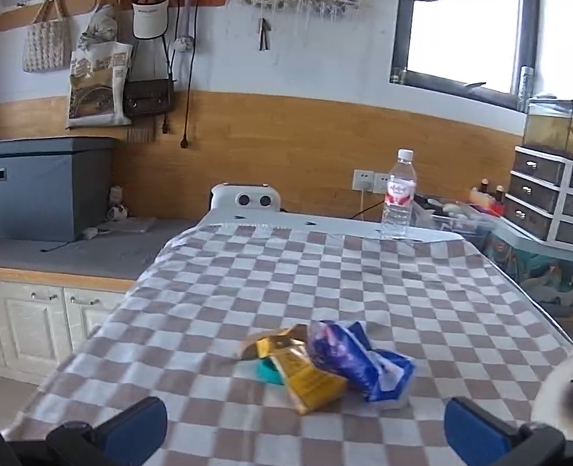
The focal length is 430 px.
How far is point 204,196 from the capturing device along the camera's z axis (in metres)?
1.75

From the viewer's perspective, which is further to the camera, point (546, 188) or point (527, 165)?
point (527, 165)

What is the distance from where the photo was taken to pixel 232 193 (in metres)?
1.36

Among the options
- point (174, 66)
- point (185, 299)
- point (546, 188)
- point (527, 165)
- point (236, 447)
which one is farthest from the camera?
point (174, 66)

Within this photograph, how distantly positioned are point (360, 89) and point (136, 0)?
98.7cm

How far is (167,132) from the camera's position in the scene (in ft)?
5.52

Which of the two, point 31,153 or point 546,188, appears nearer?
point 546,188

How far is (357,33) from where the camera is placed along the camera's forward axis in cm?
157.3

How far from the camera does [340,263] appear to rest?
2.606ft

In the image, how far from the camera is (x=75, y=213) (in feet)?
4.69

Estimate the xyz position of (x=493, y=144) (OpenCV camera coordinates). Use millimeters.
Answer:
(866, -401, 1653)

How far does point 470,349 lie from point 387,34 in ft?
4.70

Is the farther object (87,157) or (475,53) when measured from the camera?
(475,53)

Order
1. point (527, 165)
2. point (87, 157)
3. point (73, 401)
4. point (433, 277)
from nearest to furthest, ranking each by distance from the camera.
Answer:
1. point (73, 401)
2. point (433, 277)
3. point (527, 165)
4. point (87, 157)

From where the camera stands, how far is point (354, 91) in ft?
5.37

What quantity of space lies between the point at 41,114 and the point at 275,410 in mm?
1854

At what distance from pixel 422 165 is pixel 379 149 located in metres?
0.19

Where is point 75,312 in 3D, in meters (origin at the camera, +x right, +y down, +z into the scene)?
(-0.707, 0.243, 1.289)

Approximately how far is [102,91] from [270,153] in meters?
0.73

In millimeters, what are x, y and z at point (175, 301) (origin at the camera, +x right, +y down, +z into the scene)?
(-158, 94, 590)

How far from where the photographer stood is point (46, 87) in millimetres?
1645

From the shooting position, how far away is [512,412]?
1.275 feet

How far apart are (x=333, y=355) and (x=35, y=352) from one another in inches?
54.46
